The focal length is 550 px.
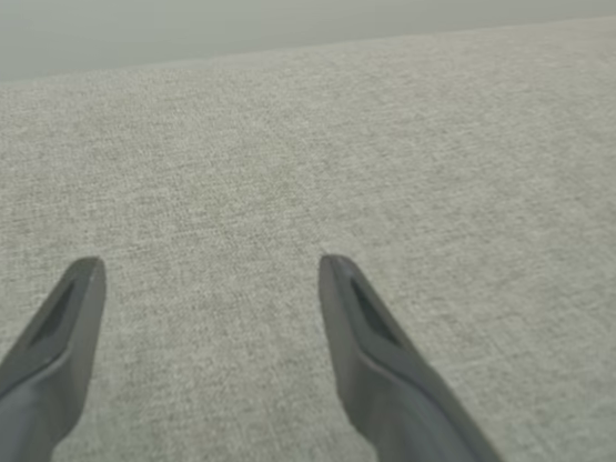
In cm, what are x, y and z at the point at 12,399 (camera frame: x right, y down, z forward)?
(-3.8, 2.2, 6.5)

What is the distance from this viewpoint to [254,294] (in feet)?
0.44

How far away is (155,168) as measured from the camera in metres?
0.17

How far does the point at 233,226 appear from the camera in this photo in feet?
0.51

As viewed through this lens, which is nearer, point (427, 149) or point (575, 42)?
point (427, 149)

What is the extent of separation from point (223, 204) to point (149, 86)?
0.10 m

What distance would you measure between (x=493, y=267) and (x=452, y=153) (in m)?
0.06

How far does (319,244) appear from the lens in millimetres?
152

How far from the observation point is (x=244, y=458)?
0.10 metres

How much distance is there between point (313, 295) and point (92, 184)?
0.08 m

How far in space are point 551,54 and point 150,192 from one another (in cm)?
22.1

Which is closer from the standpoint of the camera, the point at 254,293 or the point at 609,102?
the point at 254,293

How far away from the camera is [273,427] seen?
0.11 metres

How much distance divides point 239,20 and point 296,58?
0.26 m

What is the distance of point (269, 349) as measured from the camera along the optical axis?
0.12 metres

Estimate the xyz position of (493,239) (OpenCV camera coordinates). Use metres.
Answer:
(0.049, 0.002, 0.161)

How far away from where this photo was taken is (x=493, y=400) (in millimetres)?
120

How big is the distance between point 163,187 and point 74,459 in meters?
0.09

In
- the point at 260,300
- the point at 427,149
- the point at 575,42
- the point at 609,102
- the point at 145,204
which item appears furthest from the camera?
the point at 575,42

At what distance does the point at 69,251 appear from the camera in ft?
0.45

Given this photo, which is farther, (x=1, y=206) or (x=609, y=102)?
(x=609, y=102)

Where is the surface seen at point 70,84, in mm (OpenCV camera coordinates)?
(-107, -68, 231)

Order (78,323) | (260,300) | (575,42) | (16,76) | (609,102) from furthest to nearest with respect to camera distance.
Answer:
(16,76), (575,42), (609,102), (260,300), (78,323)
